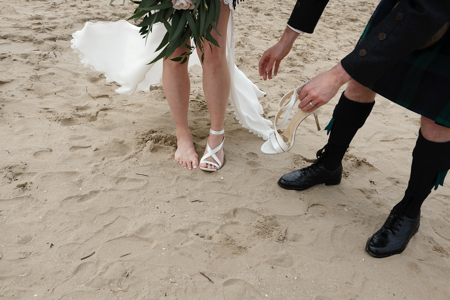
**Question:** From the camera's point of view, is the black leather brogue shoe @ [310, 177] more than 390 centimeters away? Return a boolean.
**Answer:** False

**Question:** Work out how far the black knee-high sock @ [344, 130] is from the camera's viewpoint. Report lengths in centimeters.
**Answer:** 161.1

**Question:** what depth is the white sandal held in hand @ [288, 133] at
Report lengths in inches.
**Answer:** 67.0

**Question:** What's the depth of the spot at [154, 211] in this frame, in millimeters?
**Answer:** 1596

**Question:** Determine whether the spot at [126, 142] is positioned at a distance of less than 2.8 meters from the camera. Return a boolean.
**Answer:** True

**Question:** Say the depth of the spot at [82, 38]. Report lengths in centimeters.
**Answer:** 199.5

